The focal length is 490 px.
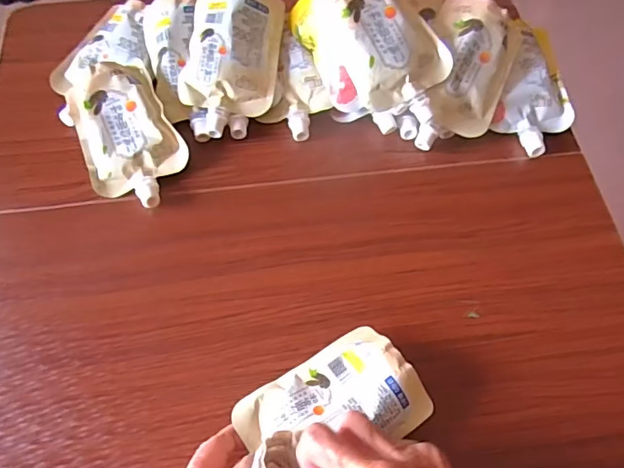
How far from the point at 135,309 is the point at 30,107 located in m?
0.269

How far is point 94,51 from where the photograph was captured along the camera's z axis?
1.728 ft

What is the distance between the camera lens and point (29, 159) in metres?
0.494

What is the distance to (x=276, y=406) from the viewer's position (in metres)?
0.339

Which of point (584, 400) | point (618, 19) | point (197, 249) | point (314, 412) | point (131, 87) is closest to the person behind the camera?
point (314, 412)

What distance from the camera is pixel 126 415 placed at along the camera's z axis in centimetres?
35.8

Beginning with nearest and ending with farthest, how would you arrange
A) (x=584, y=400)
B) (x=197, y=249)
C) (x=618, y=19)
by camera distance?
(x=584, y=400), (x=197, y=249), (x=618, y=19)

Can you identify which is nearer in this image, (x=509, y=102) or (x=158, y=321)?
(x=158, y=321)

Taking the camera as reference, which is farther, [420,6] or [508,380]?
[420,6]

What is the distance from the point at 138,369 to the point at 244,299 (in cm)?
10.0

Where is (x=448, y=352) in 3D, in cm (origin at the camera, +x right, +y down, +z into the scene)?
(10.7, 9.4, 38.3)

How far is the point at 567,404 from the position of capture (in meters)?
0.367

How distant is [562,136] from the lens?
50.0 cm

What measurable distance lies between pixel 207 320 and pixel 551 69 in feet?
1.381

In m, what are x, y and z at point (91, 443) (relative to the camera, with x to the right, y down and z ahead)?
(-0.163, 0.155, 0.348)

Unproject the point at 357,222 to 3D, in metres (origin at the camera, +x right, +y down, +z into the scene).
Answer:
(0.041, -0.010, 0.445)

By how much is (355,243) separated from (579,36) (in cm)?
184.0

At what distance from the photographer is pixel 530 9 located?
1859 millimetres

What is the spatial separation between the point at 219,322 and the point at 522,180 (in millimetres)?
312

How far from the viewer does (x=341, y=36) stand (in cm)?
47.8

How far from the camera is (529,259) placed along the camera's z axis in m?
0.427

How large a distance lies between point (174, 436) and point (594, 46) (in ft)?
6.672
